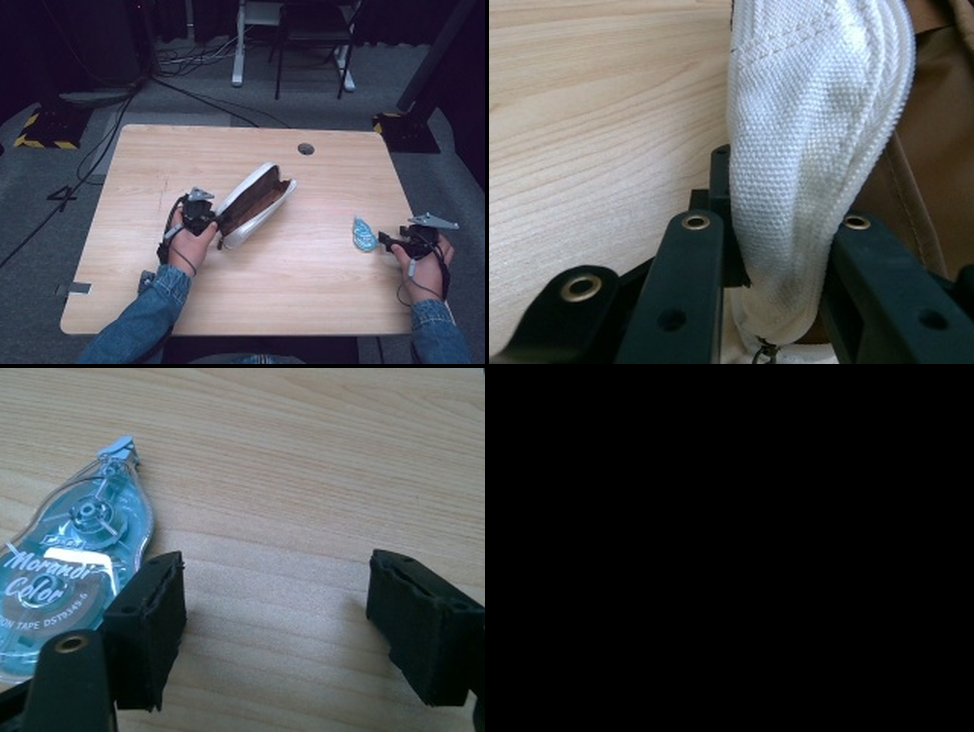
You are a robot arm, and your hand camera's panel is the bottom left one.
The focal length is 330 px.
<question>camera to the correction tape near (61, 573) distance pls</question>
<answer>about 10 cm</answer>
<question>Which is further into the scene, the spot at (149, 440) or the spot at (105, 526)?</question>
<answer>the spot at (149, 440)</answer>
<question>How much distance separates the camera from the spot at (477, 564)?</question>
<answer>about 12 cm</answer>
<question>i need the depth for the spot at (229, 606)</question>
<answer>about 11 cm</answer>
<question>Depth-wise, the spot at (168, 456) or the spot at (1, 667): which comes first?</question>
<answer>the spot at (1, 667)</answer>
<question>Compute the depth of the spot at (479, 432) in camera coordinates.</question>
<answer>about 15 cm</answer>
